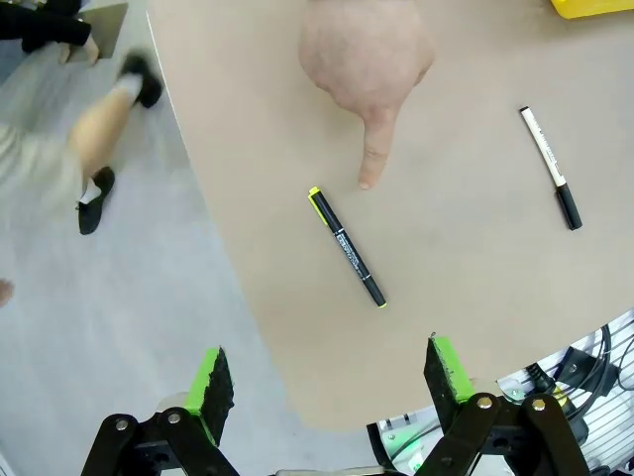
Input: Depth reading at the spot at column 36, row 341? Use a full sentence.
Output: The z-distance from the camera to the spot at column 36, row 341 is 151.3 centimeters.
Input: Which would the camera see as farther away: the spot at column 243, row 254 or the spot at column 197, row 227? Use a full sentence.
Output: For the spot at column 243, row 254 versus the spot at column 197, row 227, the deeper object is the spot at column 197, row 227.
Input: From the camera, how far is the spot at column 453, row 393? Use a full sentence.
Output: The camera is separated from the spot at column 453, row 393 by 10.0 centimeters.
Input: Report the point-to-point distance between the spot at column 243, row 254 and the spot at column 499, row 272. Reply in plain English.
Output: Straight-line distance, the spot at column 243, row 254 to the spot at column 499, row 272: 26.4 centimeters.
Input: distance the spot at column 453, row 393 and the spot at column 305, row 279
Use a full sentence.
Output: The 3D distance between the spot at column 453, row 393 and the spot at column 305, row 279 comes to 26.4 centimeters.
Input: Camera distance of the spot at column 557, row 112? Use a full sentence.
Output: The spot at column 557, row 112 has a depth from the camera of 30.2 centimeters.
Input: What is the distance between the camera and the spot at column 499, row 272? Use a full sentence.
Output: The photo places the spot at column 499, row 272 at a depth of 33.1 centimeters.
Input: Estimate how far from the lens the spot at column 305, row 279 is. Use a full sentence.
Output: The spot at column 305, row 279 has a depth from the camera of 35.8 centimeters.
